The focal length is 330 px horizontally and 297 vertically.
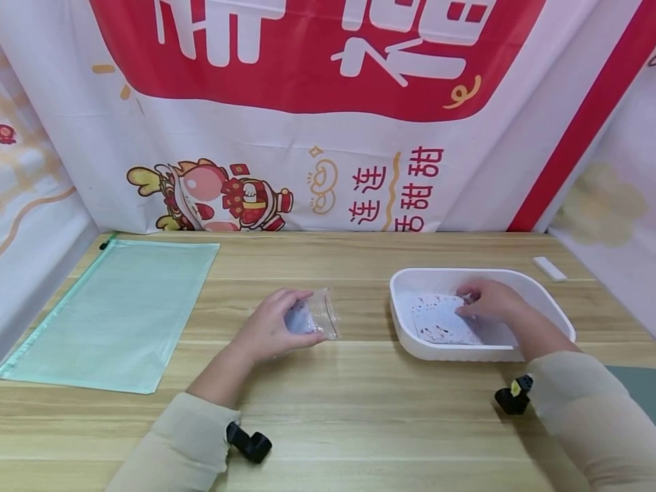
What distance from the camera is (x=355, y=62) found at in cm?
53.8

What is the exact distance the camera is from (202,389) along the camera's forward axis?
1.237ft

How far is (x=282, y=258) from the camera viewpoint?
66.9cm

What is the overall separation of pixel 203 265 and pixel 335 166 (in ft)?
1.129

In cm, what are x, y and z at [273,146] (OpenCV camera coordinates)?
(-10.4, -20.8, 61.3)

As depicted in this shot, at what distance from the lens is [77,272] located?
596 mm

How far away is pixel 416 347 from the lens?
0.487 metres

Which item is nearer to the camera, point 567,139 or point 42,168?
point 42,168

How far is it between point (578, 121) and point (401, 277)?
0.453 meters

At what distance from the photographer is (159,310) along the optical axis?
1.788 ft

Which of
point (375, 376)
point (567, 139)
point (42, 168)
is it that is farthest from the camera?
point (567, 139)

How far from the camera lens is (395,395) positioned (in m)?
0.459

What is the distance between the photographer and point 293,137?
1.986 feet

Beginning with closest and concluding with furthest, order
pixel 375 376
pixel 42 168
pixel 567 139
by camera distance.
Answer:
pixel 375 376 < pixel 42 168 < pixel 567 139

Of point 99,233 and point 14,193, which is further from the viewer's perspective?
point 99,233

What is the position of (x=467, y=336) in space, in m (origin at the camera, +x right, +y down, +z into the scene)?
(0.219, 0.160, 0.539)

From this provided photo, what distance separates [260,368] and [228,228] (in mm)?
380

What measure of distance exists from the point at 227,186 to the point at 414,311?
456 millimetres

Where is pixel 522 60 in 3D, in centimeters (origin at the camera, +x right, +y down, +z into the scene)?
(30.4, -32.5, 54.4)

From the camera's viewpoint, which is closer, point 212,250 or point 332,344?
point 332,344

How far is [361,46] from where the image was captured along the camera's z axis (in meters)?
0.528

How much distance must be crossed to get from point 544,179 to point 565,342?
0.429 metres

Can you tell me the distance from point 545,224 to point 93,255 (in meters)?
0.981
